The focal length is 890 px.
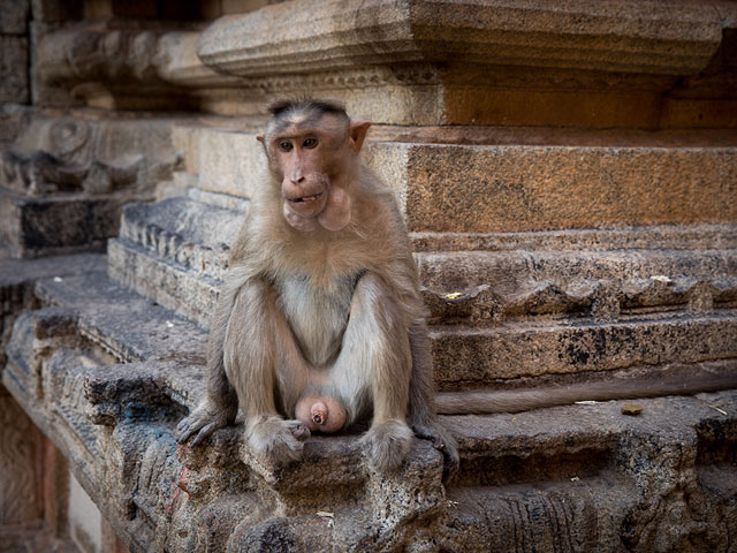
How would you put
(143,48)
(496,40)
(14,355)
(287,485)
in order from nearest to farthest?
1. (287,485)
2. (496,40)
3. (14,355)
4. (143,48)

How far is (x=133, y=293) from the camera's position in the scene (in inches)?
203

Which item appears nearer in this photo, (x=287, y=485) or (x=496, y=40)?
(x=287, y=485)

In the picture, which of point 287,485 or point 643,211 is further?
point 643,211

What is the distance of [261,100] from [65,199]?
173cm

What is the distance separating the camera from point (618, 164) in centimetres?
406

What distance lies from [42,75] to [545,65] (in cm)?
449

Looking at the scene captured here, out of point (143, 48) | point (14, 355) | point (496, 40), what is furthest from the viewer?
point (143, 48)

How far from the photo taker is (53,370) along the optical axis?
4621 mm

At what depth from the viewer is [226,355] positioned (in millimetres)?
2910

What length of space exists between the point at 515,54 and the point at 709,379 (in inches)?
62.7

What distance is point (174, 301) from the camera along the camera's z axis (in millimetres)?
4668

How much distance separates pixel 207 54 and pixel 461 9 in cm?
214

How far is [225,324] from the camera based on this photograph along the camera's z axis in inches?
118

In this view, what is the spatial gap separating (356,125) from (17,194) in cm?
412

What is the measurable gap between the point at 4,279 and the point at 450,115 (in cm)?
315

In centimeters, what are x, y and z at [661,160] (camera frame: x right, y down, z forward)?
(136, -54, 414)

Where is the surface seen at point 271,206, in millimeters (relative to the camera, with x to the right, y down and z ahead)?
(-324, -232, 2963)

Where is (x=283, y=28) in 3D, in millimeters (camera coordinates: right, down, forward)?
(-405, -1186, 4258)

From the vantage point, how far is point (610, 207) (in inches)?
161

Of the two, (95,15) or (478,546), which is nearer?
(478,546)

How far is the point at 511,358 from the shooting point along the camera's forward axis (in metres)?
3.58

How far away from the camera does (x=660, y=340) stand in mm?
3809
